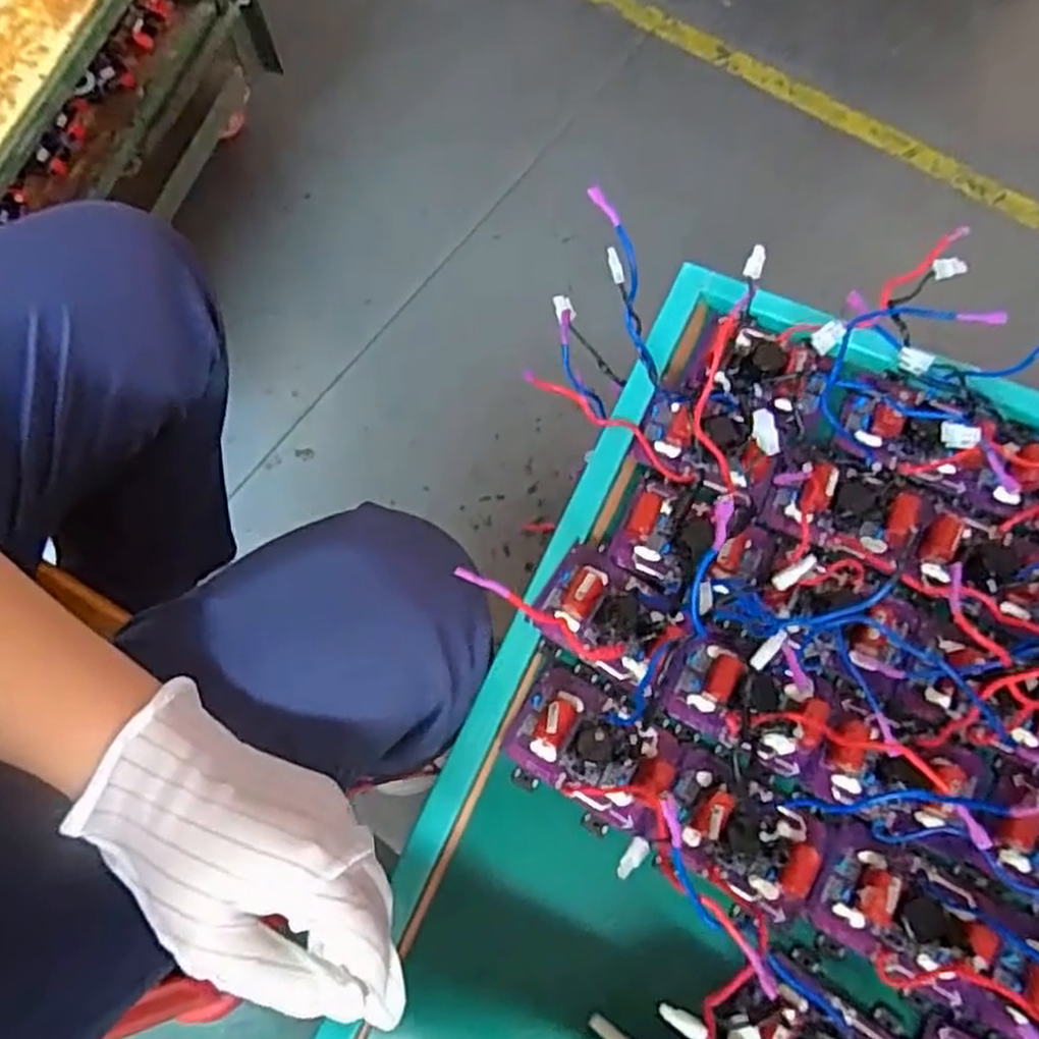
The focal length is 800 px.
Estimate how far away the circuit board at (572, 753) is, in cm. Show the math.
Endpoints: (508, 734), (641, 816)
Actual span ≈ 9.5 cm
Span in the image = sqrt((641 - 508)^2 + (816 - 734)^2) = 156 px
Depth = focal length * actual span / span in the image = 800 * 9.5 / 156 = 48.7 cm
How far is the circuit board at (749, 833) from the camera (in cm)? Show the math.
Endpoints: (673, 791), (818, 878)
Actual span ≈ 9.8 cm
Span in the image = sqrt((818 - 673)^2 + (878 - 791)^2) = 169 px
Depth = focal length * actual span / span in the image = 800 * 9.8 / 169 = 46.4 cm
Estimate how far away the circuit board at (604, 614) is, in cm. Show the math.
Endpoints: (549, 581), (649, 655)
Actual span ≈ 7.9 cm
Span in the image = sqrt((649 - 549)^2 + (655 - 581)^2) = 124 px
Depth = focal length * actual span / span in the image = 800 * 7.9 / 124 = 51.0 cm
